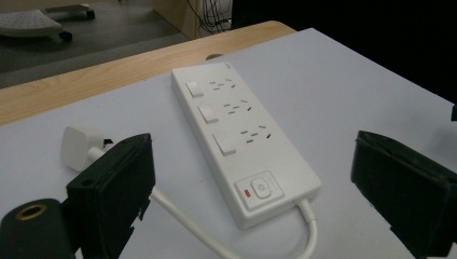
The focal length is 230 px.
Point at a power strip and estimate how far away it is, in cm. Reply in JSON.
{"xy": [267, 179], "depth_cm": 21.3}
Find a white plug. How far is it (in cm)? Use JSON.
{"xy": [81, 151], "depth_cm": 20.3}
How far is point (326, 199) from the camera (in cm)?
23.7
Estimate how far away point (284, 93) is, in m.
0.348
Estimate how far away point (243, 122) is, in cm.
25.9
